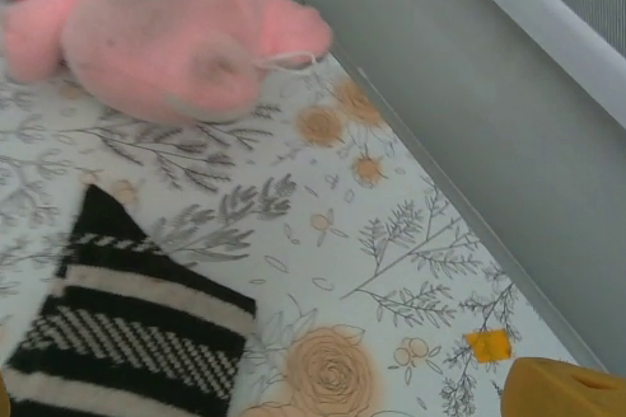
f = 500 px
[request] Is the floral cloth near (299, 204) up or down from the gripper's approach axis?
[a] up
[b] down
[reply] [b]
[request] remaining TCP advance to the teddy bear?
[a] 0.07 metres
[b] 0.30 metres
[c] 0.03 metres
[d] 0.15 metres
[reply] [d]
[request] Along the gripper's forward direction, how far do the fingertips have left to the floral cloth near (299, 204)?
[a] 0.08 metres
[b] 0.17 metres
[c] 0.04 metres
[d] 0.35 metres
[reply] [b]
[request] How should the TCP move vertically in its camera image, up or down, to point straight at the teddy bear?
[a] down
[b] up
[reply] [b]
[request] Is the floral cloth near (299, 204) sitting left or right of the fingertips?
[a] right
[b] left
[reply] [a]
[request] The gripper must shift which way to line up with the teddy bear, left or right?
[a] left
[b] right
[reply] [a]
